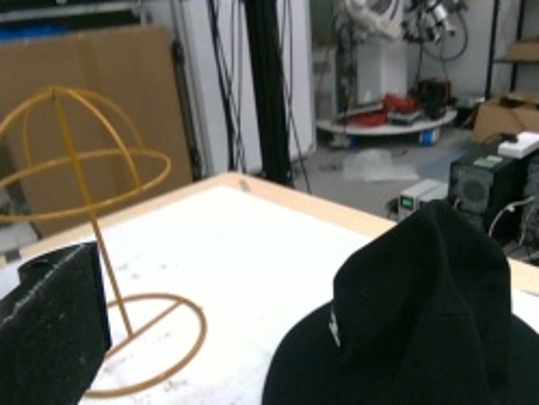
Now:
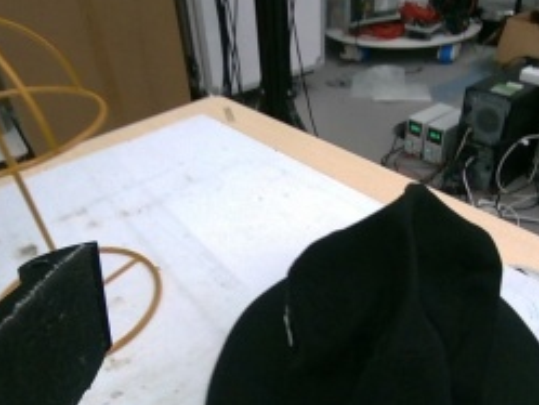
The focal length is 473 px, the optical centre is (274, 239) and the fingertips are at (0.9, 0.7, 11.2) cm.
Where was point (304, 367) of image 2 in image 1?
[352, 357]
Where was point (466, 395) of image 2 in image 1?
[495, 374]
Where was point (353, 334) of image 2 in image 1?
[397, 317]
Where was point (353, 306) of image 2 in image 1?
[395, 295]
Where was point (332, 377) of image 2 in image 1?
[380, 361]
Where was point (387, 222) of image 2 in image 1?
[417, 222]
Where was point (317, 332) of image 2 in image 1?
[363, 323]
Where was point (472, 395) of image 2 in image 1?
[500, 376]
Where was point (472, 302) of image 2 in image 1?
[490, 297]
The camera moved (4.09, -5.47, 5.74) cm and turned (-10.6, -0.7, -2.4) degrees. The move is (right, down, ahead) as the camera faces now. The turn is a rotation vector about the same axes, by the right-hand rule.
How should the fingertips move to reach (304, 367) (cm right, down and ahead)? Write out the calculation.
Match in image 1: (352, 357)
Lens distortion: small
Without the rotation = (352, 357) rotated by (10.6, 0.7, 2.4) degrees = (353, 270)
Disparity in y = 270 - 367 = -97 px
Pixels from centre = 270 - 239 = 31 px
Depth = (focal length * move down - pixels from centre * move ahead) / disparity = (473 * (-5.47) - 31 * 5.74) / (-97) = (-2587.31 - 177.94) / (-97) = -2765.25 / (-97) = 28.5 cm
Right of the camera = (x - centre x) * depth / focal length = (304 - 274) * 28.5 / 473 = 1.8 cm
Down from the camera = (y - centre y) * depth / focal length = (367 - 239) * 28.5 / 473 = 7.7 cm
Offset = (right, down, depth) - fingertips = (1.8, 7.7, 28.5) - (0.9, 0.7, 11.2) = (0.9, 7.0, 17.3) cm
Between the fingers? no
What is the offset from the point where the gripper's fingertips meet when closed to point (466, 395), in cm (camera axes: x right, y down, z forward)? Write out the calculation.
Match in image 1: (495, 374)
Lens distortion: small
Without the rotation = (495, 374) rotated by (10.6, 0.7, 2.4) degrees = (490, 292)
Disparity in y = 292 - 395 = -103 px
Pixels from centre = 292 - 239 = 53 px
Depth = (focal length * move down - pixels from centre * move ahead) / disparity = (473 * (-5.47) - 53 * 5.74) / (-103) = (-2587.31 - 304.22) / (-103) = -2891.53 / (-103) = 28.1 cm
Right of the camera = (x - centre x) * depth / focal length = (466 - 274) * 28.1 / 473 = 11.4 cm
Down from the camera = (y - centre y) * depth / focal length = (395 - 239) * 28.1 / 473 = 9.3 cm
Offset = (right, down, depth) - fingertips = (11.4, 9.3, 28.1) - (0.9, 0.7, 11.2) = (10.5, 8.6, 16.9) cm
Between the fingers? no
